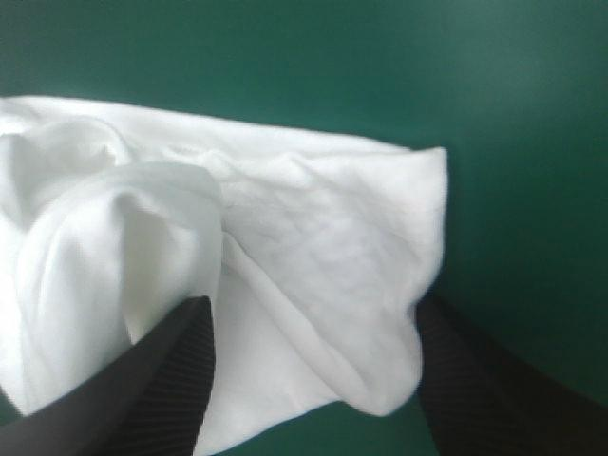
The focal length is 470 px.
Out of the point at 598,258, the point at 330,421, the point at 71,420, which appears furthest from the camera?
the point at 330,421

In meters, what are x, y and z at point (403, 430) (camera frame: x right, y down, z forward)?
(0.029, 0.065, 0.137)

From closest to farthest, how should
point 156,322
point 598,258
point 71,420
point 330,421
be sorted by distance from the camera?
point 71,420
point 598,258
point 156,322
point 330,421

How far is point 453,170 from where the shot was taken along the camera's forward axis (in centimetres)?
10.2

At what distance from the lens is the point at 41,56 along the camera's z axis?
168mm

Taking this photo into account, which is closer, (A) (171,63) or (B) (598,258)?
(B) (598,258)

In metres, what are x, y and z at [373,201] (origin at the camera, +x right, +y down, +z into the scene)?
(0.017, -0.001, 0.115)

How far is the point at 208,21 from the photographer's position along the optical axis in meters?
0.123

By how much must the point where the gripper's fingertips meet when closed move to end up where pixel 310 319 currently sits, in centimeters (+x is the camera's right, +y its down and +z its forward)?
(0.1, -0.1, 0.8)

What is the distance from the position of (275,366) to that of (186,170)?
0.064 metres

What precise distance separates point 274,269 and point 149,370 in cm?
5.4

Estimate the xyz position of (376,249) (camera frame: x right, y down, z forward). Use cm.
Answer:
(1.9, 1.1, 11.9)

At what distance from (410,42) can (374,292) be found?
6.2 cm

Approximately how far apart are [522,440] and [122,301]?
8.9 centimetres

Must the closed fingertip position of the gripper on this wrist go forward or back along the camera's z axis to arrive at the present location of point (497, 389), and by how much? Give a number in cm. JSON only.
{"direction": "back", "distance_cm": 4.6}

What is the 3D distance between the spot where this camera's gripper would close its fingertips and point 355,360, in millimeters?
17

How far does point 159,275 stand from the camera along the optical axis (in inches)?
4.64

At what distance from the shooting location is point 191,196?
12.8cm

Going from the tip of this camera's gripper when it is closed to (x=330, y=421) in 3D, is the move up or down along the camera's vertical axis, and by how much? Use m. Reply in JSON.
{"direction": "down", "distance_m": 0.038}

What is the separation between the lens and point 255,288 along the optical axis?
0.449 ft

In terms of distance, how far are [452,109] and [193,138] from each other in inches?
2.98

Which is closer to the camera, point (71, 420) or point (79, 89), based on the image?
point (71, 420)

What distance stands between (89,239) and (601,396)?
121 millimetres

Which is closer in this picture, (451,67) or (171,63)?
(451,67)

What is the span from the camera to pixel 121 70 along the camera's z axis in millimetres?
148

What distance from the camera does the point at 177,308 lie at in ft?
0.365

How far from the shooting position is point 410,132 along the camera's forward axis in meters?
0.104
